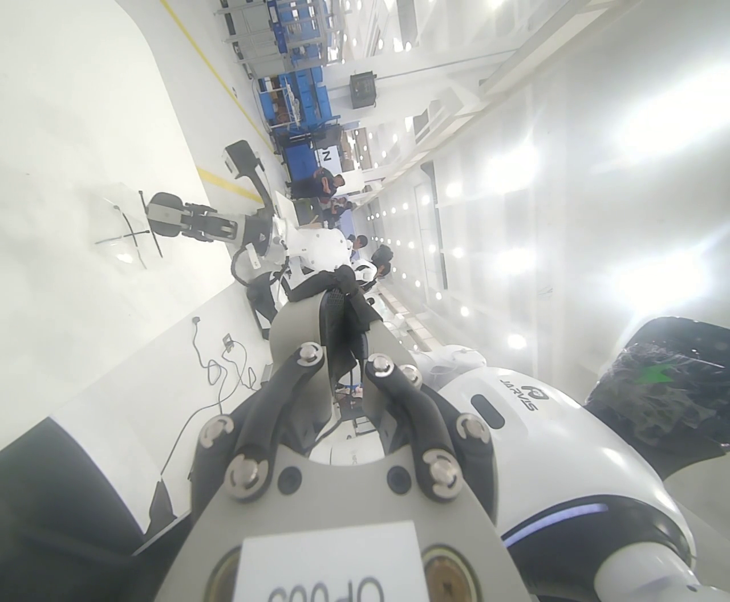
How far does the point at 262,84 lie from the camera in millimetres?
4437

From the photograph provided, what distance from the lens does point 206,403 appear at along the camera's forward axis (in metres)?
1.52

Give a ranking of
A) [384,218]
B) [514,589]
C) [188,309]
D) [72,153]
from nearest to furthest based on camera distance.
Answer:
[514,589] < [72,153] < [188,309] < [384,218]

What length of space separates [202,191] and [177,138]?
12.0 cm

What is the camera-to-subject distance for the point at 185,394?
4.513 ft

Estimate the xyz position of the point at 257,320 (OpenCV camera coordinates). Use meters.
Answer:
(-0.945, 0.211, 2.562)

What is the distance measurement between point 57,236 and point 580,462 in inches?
26.24

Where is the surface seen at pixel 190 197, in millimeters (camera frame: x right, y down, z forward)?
(-375, -237, 595)

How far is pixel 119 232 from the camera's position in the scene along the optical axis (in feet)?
1.24

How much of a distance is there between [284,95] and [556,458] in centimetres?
579.4

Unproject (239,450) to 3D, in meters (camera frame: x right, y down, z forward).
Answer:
(-0.028, 0.038, 0.064)

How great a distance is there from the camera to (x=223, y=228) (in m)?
0.36

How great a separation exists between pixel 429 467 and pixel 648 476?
452 millimetres

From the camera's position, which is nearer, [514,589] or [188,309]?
[514,589]

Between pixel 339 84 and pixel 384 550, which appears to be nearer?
pixel 384 550

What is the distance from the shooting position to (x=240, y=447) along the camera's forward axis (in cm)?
6.5

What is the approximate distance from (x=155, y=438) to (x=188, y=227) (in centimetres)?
124.2

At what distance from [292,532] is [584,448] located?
1.396ft

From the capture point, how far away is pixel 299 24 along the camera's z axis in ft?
12.90

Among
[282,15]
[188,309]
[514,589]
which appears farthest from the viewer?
[282,15]

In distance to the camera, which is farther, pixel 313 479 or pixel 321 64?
pixel 321 64

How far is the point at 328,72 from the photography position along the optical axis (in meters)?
4.33

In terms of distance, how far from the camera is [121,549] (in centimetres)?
54.8
